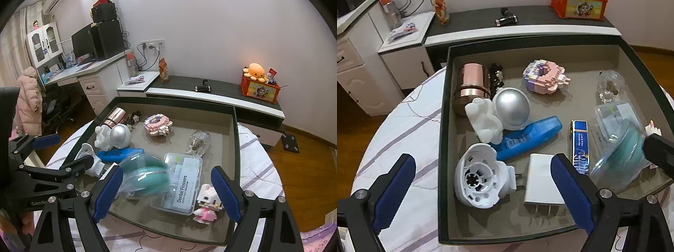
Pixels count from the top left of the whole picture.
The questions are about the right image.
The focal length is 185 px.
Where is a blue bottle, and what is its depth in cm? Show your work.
Position in the image: (527, 138)
Edges: (523, 128), (532, 149)
Span in pixels = √((532 - 523)² + (149 - 128)²) = 23 px
Physical span ≈ 2.4 cm
Depth = focal length · physical span / span in pixels = 185 · 2.4 / 23 = 19.3 cm
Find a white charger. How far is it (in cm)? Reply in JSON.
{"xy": [542, 183], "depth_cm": 15.3}
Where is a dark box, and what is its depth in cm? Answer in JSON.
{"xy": [444, 135], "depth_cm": 17.1}
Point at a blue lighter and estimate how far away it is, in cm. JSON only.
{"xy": [579, 147], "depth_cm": 17.4}
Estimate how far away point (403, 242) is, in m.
0.147
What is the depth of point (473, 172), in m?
0.150
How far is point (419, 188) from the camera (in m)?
0.188
